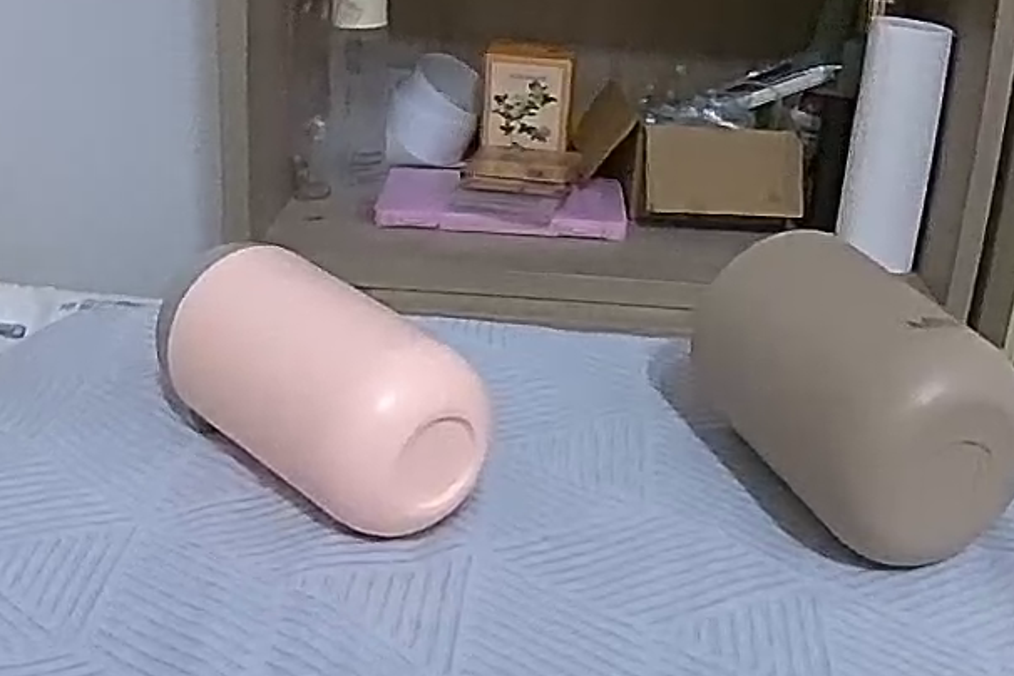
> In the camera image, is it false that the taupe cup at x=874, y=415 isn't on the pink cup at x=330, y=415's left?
no
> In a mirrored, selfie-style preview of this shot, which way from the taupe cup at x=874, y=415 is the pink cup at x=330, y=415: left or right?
right
